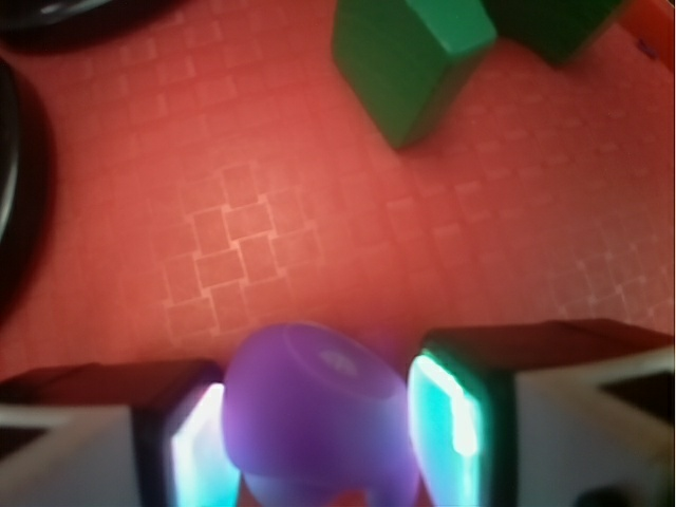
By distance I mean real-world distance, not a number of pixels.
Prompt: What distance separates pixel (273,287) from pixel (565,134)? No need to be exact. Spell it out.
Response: eight centimetres

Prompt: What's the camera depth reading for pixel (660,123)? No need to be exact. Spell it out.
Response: eight centimetres

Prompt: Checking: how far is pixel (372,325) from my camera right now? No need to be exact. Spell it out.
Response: seven centimetres

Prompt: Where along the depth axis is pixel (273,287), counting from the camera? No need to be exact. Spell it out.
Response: seven centimetres

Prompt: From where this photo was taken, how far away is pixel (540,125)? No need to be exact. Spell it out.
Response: eight centimetres

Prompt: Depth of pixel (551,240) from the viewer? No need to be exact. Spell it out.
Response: eight centimetres

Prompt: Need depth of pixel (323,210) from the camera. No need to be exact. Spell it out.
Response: eight centimetres

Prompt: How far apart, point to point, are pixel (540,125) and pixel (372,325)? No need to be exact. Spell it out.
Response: six centimetres

